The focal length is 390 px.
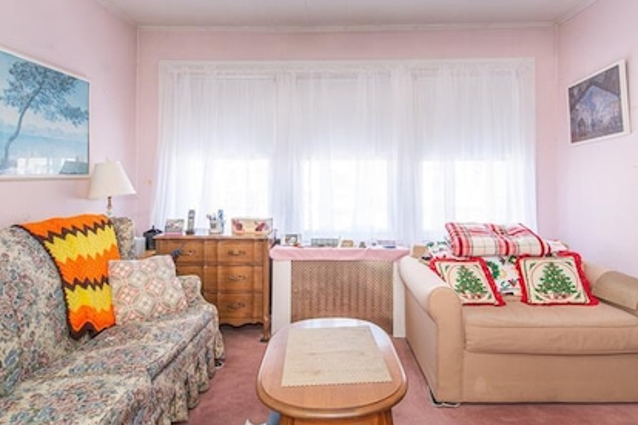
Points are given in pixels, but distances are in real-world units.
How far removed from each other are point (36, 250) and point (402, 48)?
3.04 m

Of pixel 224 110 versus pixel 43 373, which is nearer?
pixel 43 373

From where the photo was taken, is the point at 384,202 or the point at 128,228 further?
the point at 384,202

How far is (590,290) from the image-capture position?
2.49 meters

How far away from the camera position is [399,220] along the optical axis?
138 inches

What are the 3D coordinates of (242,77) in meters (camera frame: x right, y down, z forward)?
(-0.67, -1.23, 3.60)

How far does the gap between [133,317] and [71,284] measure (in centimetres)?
37

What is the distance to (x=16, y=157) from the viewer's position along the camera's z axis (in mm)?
2408

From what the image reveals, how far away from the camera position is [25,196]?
250cm

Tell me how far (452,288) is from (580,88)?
80.7 inches

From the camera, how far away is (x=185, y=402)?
2.21 meters

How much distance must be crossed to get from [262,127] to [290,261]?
1.24m

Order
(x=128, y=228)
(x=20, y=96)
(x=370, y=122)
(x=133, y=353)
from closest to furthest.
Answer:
(x=133, y=353)
(x=20, y=96)
(x=128, y=228)
(x=370, y=122)

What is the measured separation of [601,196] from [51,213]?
151 inches

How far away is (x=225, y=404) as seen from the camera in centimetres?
235

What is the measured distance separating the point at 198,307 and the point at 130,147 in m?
1.83

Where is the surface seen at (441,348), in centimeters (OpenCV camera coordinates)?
(70, 76, 220)

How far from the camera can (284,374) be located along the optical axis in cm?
159

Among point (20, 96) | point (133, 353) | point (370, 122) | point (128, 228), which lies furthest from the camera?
point (370, 122)

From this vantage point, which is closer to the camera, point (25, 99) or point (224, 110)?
point (25, 99)

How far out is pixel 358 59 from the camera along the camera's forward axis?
347 centimetres

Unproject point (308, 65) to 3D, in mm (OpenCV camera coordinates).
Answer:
(-71, -1334, 3514)

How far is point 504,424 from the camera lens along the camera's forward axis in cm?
204
